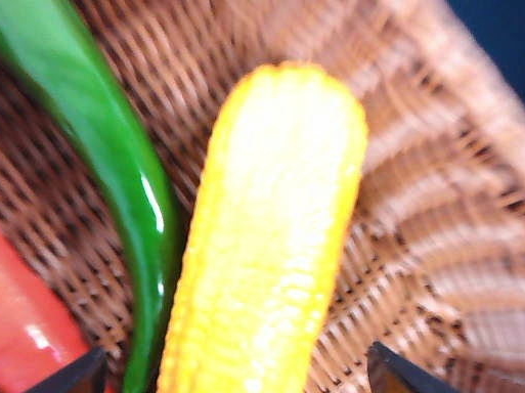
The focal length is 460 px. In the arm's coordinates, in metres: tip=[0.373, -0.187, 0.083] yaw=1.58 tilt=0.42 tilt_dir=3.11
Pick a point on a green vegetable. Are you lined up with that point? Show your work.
Green vegetable: at (43, 40)
Where the gripper would land: (242, 357)
Error right in the image ≈ -0.058 m
Error up in the image ≈ 0.092 m
Image right, in the arm's axes = (cos(yaw), sin(yaw)) = (cos(1.58), sin(1.58)) = (-0.009, 1.000)
Image up, in the arm's axes = (-sin(yaw), cos(yaw)) = (-1.000, -0.009)
Move = error right · image right + error up · image up = -0.058 · (-0.009, 1.000) + 0.092 · (-1.000, -0.009) = (-0.091, -0.059) m
Target = tip + move = (0.373, -0.187) + (-0.091, -0.059) = (0.282, -0.246) m
Distance to move = √((-0.091)² + (-0.059)²) = 0.108 m
Lined up (within 0.02 m)? 0.108 ≥ 0.02, so no
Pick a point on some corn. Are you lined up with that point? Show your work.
Corn: at (282, 173)
Where the gripper would land: (242, 357)
Error right in the image ≈ 0.010 m
Error up in the image ≈ 0.049 m
Image right, in the arm's axes = (cos(yaw), sin(yaw)) = (cos(1.58), sin(1.58)) = (-0.009, 1.000)
Image up, in the arm's axes = (-sin(yaw), cos(yaw)) = (-1.000, -0.009)
Move = error right · image right + error up · image up = 0.010 · (-0.009, 1.000) + 0.049 · (-1.000, -0.009) = (-0.049, 0.010) m
Target = tip + move = (0.373, -0.187) + (-0.049, 0.010) = (0.324, -0.177) m
Distance to move = √((-0.049)² + 0.010²) = 0.050 m
Lined up (within 0.02 m)? 0.050 ≥ 0.02, so no
